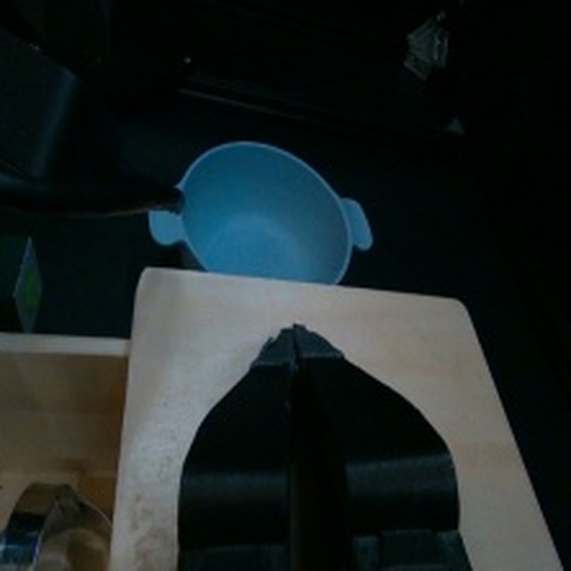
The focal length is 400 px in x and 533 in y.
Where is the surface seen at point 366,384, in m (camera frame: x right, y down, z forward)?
(0.020, 0.018, 0.098)

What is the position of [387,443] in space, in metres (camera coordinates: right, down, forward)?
(0.019, 0.023, 0.077)

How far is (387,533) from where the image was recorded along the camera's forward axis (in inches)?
2.78

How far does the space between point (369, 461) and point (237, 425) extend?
1.08 inches

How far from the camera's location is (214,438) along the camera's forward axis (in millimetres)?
80

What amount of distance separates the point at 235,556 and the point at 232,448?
0.015 metres

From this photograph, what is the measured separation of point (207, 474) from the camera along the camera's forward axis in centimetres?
7.1

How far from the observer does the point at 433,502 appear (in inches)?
2.78

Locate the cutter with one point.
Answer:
[21,561]

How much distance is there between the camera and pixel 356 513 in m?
0.071

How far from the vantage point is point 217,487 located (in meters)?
0.070

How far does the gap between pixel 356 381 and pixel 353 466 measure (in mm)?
28

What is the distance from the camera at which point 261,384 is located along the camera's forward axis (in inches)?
3.95

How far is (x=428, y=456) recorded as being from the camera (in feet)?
0.240
